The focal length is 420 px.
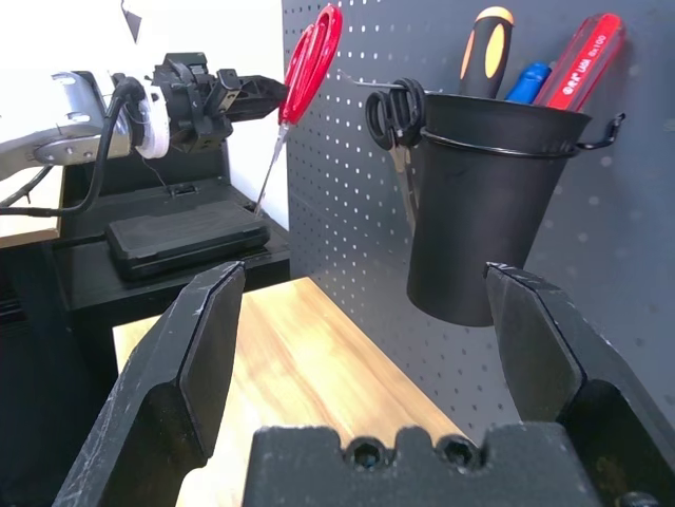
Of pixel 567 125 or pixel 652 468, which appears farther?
pixel 567 125

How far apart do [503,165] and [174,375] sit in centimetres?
17.6

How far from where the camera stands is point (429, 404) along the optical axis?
1.459 ft

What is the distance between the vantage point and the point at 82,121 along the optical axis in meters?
0.25

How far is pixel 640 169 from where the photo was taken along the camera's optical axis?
0.23 metres

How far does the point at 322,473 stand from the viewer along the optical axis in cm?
5.4

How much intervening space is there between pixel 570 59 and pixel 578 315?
19.0 cm

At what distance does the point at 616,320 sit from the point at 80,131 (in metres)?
0.35

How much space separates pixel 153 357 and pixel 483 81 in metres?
0.23

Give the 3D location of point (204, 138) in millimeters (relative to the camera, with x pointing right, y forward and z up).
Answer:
(-94, 305, 84)

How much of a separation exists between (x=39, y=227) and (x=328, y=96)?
419mm

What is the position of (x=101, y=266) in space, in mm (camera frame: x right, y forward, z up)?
(-503, 906, -29)

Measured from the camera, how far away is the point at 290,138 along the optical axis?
0.64m

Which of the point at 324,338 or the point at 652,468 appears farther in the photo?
the point at 324,338

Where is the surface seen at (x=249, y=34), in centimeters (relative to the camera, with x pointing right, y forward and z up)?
(-20.0, 100.6, 53.0)

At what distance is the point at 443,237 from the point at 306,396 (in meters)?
0.29

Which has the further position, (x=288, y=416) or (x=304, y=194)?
(x=304, y=194)

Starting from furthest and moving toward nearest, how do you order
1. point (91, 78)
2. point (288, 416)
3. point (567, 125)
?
point (288, 416), point (91, 78), point (567, 125)

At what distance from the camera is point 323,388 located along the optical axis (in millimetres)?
464

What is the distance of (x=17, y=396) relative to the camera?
29.55 inches

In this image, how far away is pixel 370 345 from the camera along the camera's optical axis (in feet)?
1.74

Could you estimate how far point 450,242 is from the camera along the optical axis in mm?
223

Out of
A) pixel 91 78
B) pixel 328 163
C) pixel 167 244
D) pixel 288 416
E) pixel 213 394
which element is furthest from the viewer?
pixel 167 244
